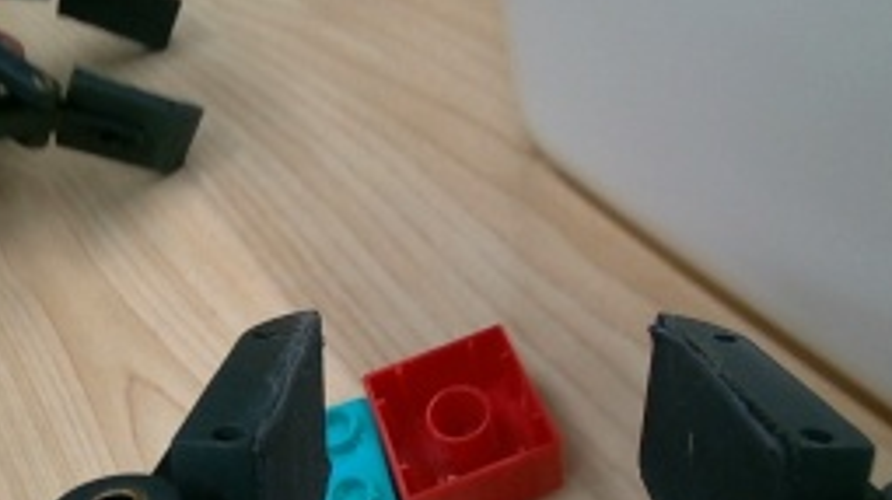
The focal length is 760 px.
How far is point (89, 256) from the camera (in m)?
0.233
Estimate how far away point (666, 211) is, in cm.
17.2
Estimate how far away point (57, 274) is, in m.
0.232
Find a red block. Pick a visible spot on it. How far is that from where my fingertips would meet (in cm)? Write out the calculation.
Where the fingertips would meet: pixel (484, 394), depth: about 11.2 cm
Red block: pixel (470, 435), depth: about 14.6 cm
Forward = object depth - fingertip depth = 14.6 - 11.2 = 3.4 cm
Right of the fingertips: about 0.0 cm
Down from the fingertips: about 1.0 cm
Total distance = sqrt(forward^2 + right^2 + down^2) = sqrt(3.4^2 + 0.0^2 + 1.0^2) = 3.5 cm
